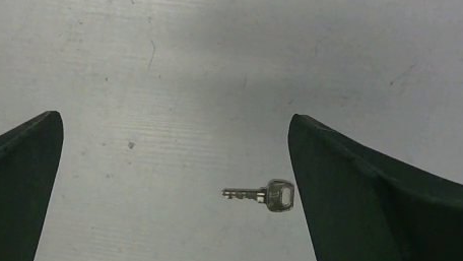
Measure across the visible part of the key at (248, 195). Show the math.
True size ≈ 5.2 cm
Opposite edges: (222, 195), (293, 195)
Size in pixels = 293 - 222 = 71 px
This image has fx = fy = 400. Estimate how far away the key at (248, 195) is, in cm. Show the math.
Depth = focal length · true size / size in pixels = 400 · 5.2 / 71 = 29.3 cm
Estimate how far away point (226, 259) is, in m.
0.306
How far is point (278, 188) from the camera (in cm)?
29.4
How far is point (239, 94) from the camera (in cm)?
28.5
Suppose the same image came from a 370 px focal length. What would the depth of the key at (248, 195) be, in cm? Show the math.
Depth = focal length · true size / size in pixels = 370 · 5.2 / 71 = 27.1 cm
